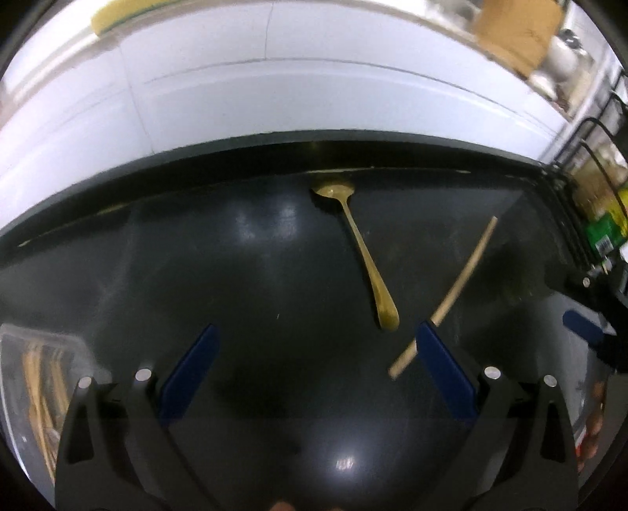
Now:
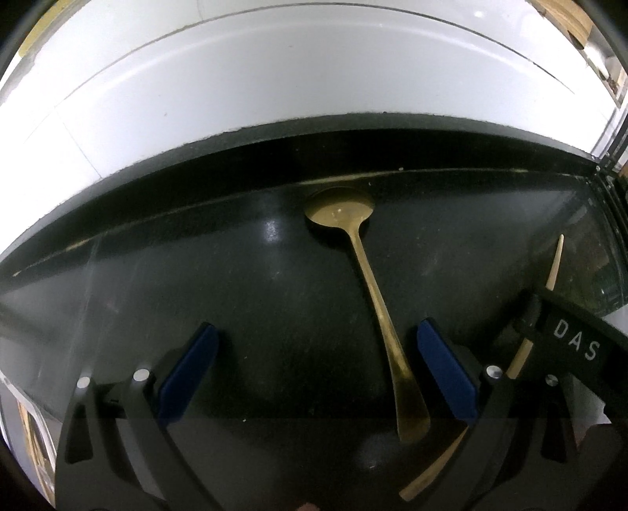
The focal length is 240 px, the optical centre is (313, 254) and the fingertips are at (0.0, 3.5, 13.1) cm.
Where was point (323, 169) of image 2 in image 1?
[322, 164]
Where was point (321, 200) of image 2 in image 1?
[321, 183]
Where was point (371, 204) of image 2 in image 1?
[353, 188]
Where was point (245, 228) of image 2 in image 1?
[266, 201]
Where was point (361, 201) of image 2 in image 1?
[347, 186]
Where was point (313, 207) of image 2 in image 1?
[315, 187]
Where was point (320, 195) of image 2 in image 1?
[320, 181]
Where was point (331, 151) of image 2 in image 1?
[328, 153]
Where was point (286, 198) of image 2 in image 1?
[296, 181]
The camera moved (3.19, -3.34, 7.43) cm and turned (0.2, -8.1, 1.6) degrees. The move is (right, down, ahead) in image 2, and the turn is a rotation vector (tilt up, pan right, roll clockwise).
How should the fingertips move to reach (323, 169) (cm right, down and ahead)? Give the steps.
In image 1: (322, 164)
Lens distortion: small
Corrected for the turn = (322, 164) rotated by (-0.2, 8.1, -1.6) degrees = (354, 163)
Shift in x = 354 - 323 = 31 px
Pixels from centre = 354 - 313 = 41 px
Depth = (focal length * move right - pixels from centre * move ahead) / shift = (240 * 3.19 - 41 * 7.43) / 31 = (765.6 - 304.63) / 31 = 460.97 / 31 = 14.9 cm
Right of the camera ≈ 0.6 cm
Down from the camera ≈ -5.5 cm
Offset = (right, down, depth) - fingertips = (0.6, -5.5, 14.9) - (0.0, 3.5, 13.1) = (0.6, -9.0, 1.8) cm
Is that point where the fingertips would close? no
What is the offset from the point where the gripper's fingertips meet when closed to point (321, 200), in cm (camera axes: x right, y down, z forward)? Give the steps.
In image 1: (321, 183)
Lens distortion: small
Corrected for the turn = (321, 183) rotated by (-0.2, 8.1, -1.6) degrees = (353, 182)
Shift in x = 353 - 321 = 32 px
Pixels from centre = 353 - 313 = 40 px
Depth = (focal length * move right - pixels from centre * move ahead) / shift = (240 * 3.19 - 40 * 7.43) / 32 = (765.6 - 297.2) / 32 = 468.4 / 32 = 14.6 cm
Right of the camera = (x - centre x) * depth / focal length = (321 - 313) * 14.6 / 240 = 0.5 cm
Down from the camera = (y - centre y) * depth / focal length = (200 - 254) * 14.6 / 240 = -3.3 cm
Offset = (right, down, depth) - fingertips = (0.5, -3.3, 14.6) - (0.0, 3.5, 13.1) = (0.5, -6.8, 1.5) cm
Is that point where the fingertips would close? no
